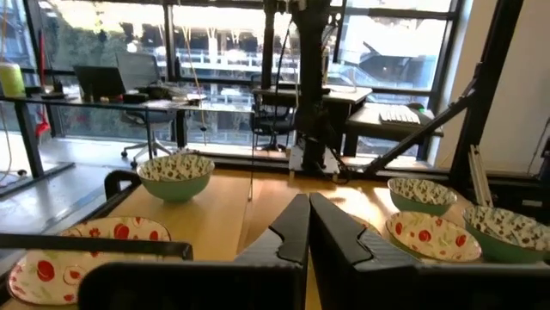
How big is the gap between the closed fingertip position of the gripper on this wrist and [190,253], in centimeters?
7.1

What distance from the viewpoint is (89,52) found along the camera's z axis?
3.027 m

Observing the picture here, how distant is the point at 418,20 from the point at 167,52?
8.727ft

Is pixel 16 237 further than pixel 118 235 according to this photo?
No

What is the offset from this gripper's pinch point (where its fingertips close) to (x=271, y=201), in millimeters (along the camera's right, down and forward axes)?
(-23, 71, 462)

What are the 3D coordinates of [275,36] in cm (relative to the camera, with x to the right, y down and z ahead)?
(-0.9, -53.1, 121.9)

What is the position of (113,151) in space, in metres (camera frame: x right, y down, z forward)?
(-1.863, -0.060, 3.120)

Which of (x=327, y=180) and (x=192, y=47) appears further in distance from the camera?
(x=192, y=47)

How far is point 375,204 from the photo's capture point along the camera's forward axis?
0.579 metres

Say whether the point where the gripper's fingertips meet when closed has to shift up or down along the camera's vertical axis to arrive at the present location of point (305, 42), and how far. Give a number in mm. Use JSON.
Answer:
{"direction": "up", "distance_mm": 255}

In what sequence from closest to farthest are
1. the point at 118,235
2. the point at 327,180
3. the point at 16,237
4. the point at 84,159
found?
the point at 16,237, the point at 118,235, the point at 327,180, the point at 84,159

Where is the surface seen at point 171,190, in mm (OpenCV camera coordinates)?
(-161, 51, 420)

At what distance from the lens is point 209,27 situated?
294.9 cm

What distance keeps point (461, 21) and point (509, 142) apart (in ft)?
3.979

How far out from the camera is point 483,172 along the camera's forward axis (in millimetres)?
613

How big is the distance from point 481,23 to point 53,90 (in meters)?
3.583

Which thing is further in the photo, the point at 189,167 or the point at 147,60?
the point at 147,60

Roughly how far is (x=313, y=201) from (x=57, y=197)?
2.728 m

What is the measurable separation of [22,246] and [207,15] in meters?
3.230

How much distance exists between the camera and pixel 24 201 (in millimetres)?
2053

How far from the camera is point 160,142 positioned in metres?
3.013

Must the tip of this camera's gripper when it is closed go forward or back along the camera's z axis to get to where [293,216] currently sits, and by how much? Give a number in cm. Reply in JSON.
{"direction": "back", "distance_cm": 2.8}

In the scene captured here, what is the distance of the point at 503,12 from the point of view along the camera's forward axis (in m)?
0.542

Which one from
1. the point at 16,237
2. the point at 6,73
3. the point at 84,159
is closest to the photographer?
the point at 16,237

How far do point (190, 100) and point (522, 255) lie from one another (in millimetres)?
2091

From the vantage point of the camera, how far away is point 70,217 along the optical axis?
6.274 ft

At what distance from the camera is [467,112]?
2.044ft
